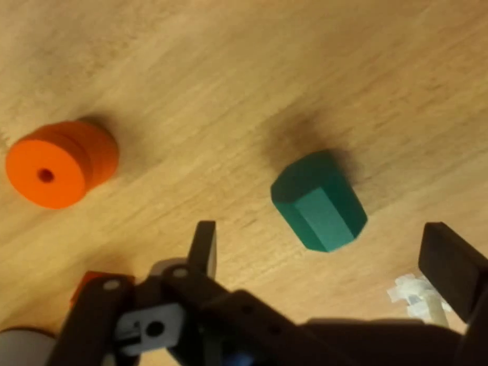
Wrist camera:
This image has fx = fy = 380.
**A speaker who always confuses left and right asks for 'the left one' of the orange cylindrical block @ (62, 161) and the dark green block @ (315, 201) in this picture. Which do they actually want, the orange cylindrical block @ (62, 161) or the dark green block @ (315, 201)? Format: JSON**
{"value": "the dark green block"}

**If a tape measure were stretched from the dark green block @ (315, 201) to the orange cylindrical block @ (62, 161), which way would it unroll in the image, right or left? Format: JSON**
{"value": "left"}

